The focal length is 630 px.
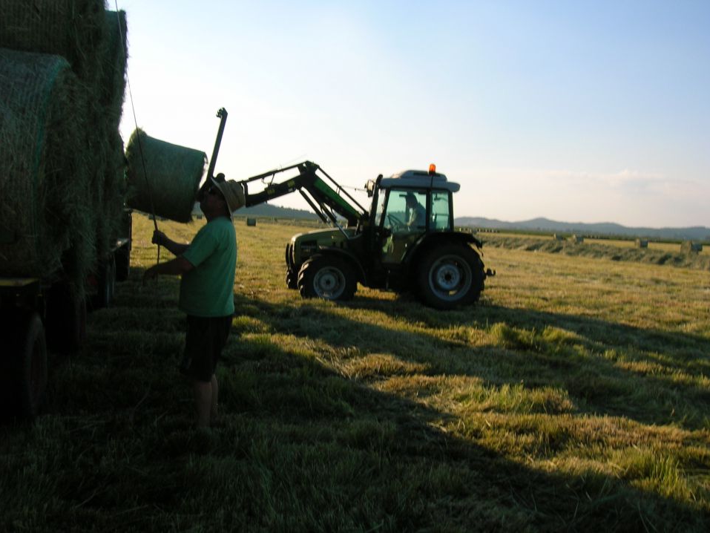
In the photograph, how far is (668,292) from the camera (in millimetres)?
14621

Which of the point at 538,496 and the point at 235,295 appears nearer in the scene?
the point at 538,496

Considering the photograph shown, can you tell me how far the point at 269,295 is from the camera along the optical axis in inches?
411

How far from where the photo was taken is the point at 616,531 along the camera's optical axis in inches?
122

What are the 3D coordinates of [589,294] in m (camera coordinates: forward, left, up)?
(12.82, -4.75, -0.56)

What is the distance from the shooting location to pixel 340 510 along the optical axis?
305 cm

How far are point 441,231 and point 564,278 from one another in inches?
317

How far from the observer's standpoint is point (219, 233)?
13.3ft

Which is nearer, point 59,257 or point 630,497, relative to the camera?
point 630,497

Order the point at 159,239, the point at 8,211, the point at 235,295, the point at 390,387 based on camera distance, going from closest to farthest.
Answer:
the point at 8,211, the point at 159,239, the point at 390,387, the point at 235,295

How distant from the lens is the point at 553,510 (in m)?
3.32

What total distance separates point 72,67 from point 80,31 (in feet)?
0.91

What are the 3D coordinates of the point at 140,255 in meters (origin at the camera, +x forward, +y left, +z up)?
(16.64, 5.64, 0.28)

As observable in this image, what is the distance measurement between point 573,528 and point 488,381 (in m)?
2.40

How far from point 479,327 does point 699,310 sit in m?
5.40

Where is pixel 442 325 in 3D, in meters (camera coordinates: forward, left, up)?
(8.33, -1.15, -0.78)

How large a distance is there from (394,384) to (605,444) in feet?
5.87

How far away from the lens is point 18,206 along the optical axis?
3.62 m

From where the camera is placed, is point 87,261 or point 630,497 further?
point 87,261

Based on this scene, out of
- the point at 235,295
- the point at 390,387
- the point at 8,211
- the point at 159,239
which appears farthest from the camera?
the point at 235,295

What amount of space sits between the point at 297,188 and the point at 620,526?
8026 millimetres

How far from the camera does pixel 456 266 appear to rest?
10165 millimetres

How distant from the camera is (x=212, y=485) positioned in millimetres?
3238
